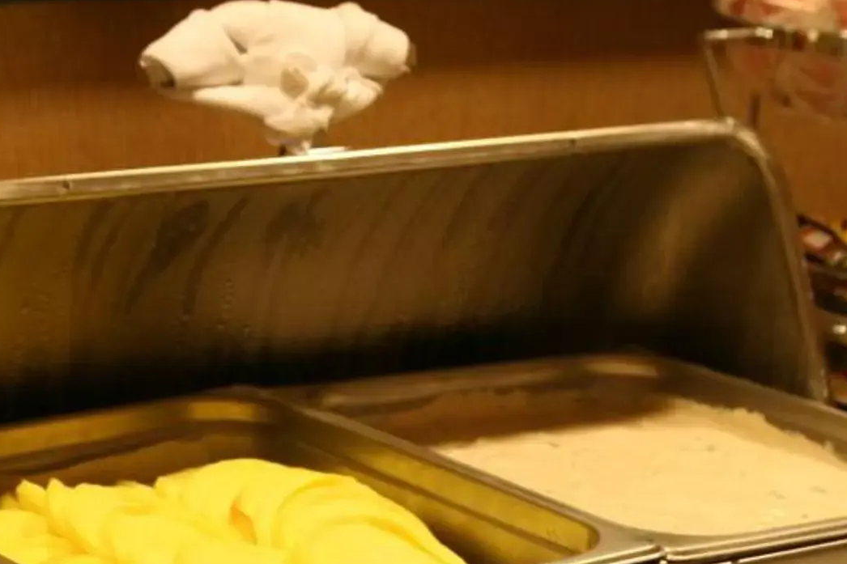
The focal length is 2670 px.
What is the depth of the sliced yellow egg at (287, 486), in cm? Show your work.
Opposite edges: (251, 542), (342, 474)
True size ≈ 5.4 cm
Size in pixels = sqrt((342 - 251)^2 + (542 - 474)^2) = 114 px
Distance = focal length * true size / size in pixels = 2670 * 5.4 / 114 = 126.5 cm
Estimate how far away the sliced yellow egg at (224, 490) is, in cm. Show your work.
Opposite edges: (156, 478), (276, 477)
True size ≈ 5.8 cm
Size in pixels = sqrt((276 - 156)^2 + (478 - 477)^2) = 120 px
Distance = focal length * true size / size in pixels = 2670 * 5.8 / 120 = 129.1 cm
